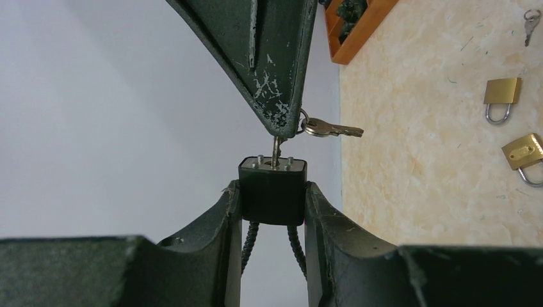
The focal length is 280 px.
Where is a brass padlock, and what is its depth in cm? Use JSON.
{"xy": [502, 93], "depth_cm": 34.3}
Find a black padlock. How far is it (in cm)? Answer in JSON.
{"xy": [272, 185], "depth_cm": 13.2}
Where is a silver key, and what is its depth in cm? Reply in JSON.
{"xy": [321, 129], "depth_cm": 13.5}
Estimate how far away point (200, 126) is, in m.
0.678
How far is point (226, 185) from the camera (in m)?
0.674
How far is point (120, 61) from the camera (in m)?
0.647
